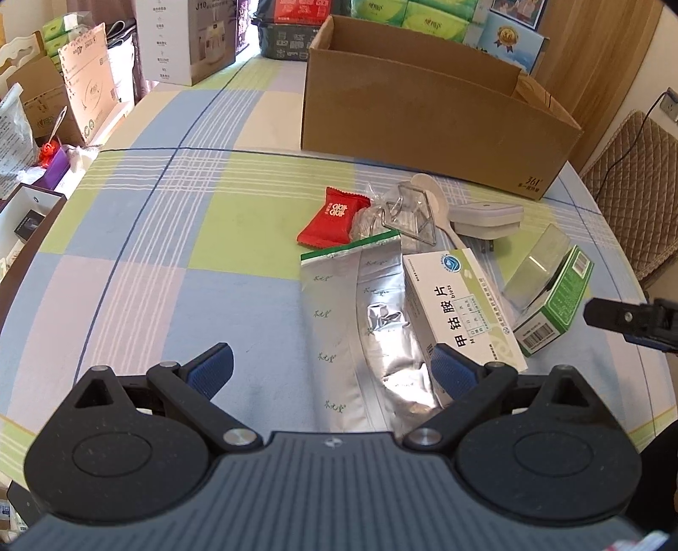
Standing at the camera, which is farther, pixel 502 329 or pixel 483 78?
pixel 483 78

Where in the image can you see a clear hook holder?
(409, 211)

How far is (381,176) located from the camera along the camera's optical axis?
350 mm

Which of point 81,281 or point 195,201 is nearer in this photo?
point 81,281

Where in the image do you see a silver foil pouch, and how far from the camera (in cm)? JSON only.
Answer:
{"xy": [351, 321], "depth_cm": 18.6}

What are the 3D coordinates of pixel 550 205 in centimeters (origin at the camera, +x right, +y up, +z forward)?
(32.2, 9.4, 37.8)

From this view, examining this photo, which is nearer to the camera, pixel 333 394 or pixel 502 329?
pixel 333 394

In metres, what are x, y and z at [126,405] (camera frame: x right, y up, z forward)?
(-0.054, -0.036, 0.065)

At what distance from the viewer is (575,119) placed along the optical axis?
2.265 ft

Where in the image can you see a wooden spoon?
[436,203]

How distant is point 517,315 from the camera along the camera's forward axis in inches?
10.21

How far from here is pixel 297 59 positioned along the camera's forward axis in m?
0.53

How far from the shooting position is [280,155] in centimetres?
35.0

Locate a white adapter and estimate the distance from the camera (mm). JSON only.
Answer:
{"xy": [485, 218], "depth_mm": 259}

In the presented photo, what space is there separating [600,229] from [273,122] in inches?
21.02

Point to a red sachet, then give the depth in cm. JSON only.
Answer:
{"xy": [333, 217], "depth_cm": 26.9}

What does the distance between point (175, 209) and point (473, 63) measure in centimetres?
48.8

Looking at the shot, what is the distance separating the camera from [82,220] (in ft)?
0.84

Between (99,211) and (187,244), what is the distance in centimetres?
12.7

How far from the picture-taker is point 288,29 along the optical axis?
1.515ft

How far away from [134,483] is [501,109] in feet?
1.25

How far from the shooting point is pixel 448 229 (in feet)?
1.00

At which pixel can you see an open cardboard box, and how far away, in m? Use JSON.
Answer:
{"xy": [432, 114], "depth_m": 0.294}
